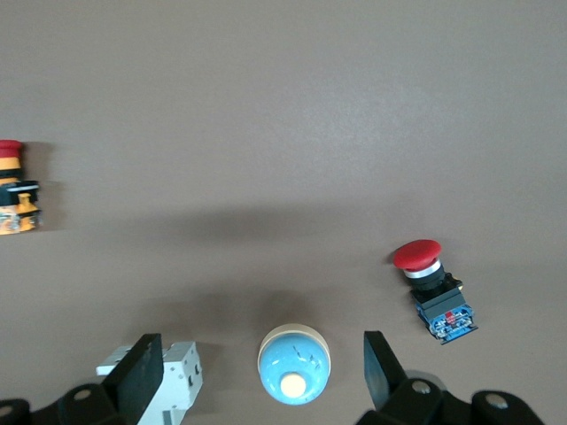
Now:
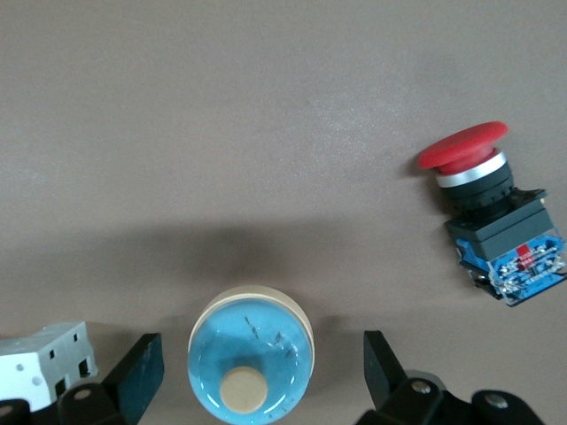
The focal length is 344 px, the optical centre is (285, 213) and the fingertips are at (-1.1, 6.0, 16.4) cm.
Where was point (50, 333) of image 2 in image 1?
[179, 349]
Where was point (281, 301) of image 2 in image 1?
[312, 335]
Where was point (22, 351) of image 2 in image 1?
[173, 360]
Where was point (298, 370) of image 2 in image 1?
[321, 375]
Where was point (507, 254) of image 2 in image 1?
[439, 316]
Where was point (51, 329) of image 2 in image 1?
[179, 346]
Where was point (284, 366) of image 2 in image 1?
[315, 372]
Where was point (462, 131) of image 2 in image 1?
[418, 243]
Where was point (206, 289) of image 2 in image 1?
[267, 325]
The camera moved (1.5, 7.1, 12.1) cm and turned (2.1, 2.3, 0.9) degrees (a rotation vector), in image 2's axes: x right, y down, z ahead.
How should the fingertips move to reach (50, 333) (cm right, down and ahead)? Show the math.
Same point in image 1: (179, 349)
Lens distortion: small
Corrected for the turn = (179, 349) rotated by (-2.1, -2.3, -0.9) degrees = (164, 368)
Parallax in x = 164 − 50 = 114 px
Pixels from centre = 164 − 285 = -121 px
Depth = (focal length × move right − pixels from centre × move ahead) / parallax = (344 × 1.5 − (-121) × 12.1) / 114 = (516 − (-1464.1)) / 114 = 1980.1 / 114 = 17.4 cm
Right of the camera ≈ -12.1 cm
Down from the camera ≈ 6.1 cm
Offset = (right, down, depth) − fingertips = (-12.1, 6.1, 17.4) − (-1.1, 6.0, 16.4) = (-11.0, 0.1, 1.0) cm
Between the fingers? no
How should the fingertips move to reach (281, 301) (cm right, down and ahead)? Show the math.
Same point in image 1: (312, 335)
Lens distortion: small
Corrected for the turn = (312, 335) rotated by (-2.1, -2.3, -0.9) degrees = (300, 349)
Parallax in y = 349 − 301 = 48 px
Pixels from centre = 349 − 213 = 136 px
Depth = (focal length × move down − pixels from centre × move ahead) / parallax = (344 × 7.1 − 136 × 12.1) / 48 = (2442.4 − 1645.6) / 48 = 796.8 / 48 = 16.6 cm
Right of the camera = (x − centre x) × depth / focal length = (281 − 285) × 16.6 / 344 = -0.2 cm
Down from the camera = (y − centre y) × depth / focal length = (301 − 213) × 16.6 / 344 = 4.2 cm
Offset = (right, down, depth) − fingertips = (-0.2, 4.2, 16.6) − (-1.1, 6.0, 16.4) = (0.9, -1.8, 0.2) cm
Between the fingers? maybe
